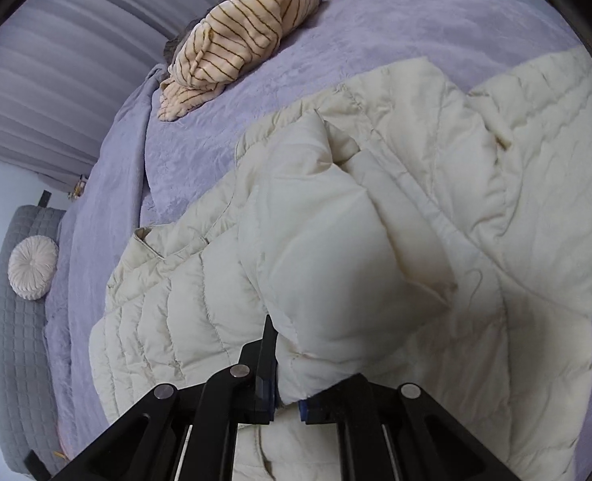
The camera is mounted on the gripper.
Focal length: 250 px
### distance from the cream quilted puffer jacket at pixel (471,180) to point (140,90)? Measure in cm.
130.5 centimetres or so.

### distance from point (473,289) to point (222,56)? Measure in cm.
42.4 centimetres or so.

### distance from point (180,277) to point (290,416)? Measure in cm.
12.7 centimetres or so.

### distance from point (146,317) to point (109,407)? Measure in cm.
10.0 centimetres or so.

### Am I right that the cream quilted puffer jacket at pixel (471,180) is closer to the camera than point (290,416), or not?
Yes.

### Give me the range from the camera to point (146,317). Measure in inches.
6.4 inches.

